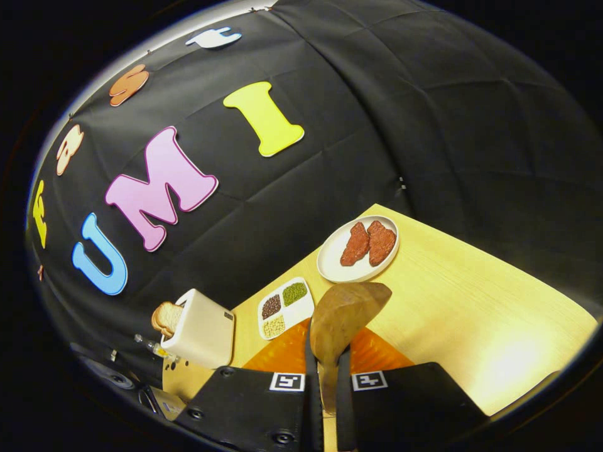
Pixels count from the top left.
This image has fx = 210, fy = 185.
Of the spot at pixel [325, 352] and the spot at pixel [195, 338], nearest the camera position is the spot at pixel [325, 352].
Checking the spot at pixel [223, 317] against the spot at pixel [399, 333], the farther from the camera turns out to be the spot at pixel [223, 317].
Between the spot at pixel [235, 170] and the spot at pixel [233, 353], the one that comes first in depth is the spot at pixel [233, 353].
The straight-line distance between the spot at pixel [325, 352] and the spot at pixel [406, 229] is 0.380 m.
